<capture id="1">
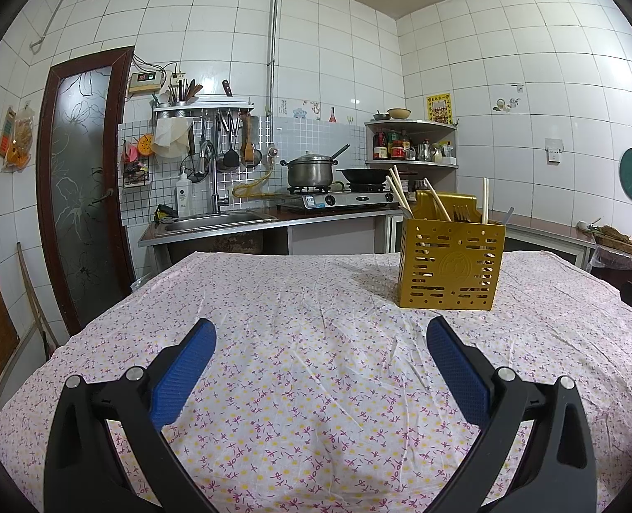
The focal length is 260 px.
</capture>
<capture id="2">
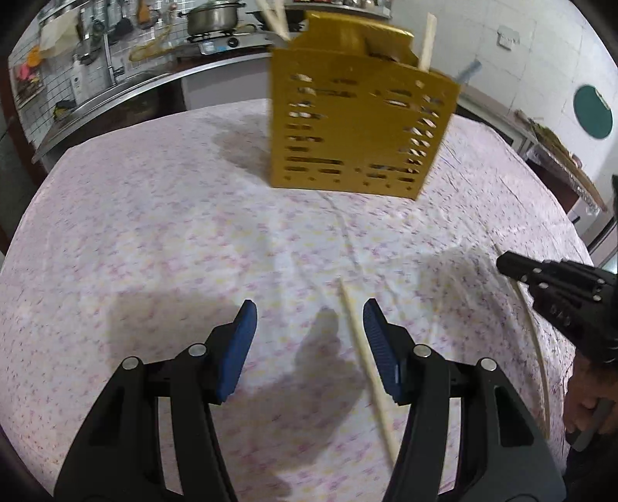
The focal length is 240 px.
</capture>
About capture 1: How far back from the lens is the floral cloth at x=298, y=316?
About 0.34 metres
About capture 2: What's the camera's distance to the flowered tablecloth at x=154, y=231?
About 0.18 metres
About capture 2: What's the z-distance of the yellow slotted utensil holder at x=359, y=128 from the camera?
About 0.17 metres
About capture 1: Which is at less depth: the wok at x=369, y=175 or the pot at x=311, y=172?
The pot
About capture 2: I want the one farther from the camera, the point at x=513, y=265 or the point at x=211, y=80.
The point at x=211, y=80
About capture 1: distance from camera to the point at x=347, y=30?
About 1.53 metres
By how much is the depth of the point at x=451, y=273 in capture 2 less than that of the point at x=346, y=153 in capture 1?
1.66 metres
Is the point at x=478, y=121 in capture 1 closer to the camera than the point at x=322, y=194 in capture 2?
No
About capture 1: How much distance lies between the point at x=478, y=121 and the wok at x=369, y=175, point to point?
About 1.07 metres
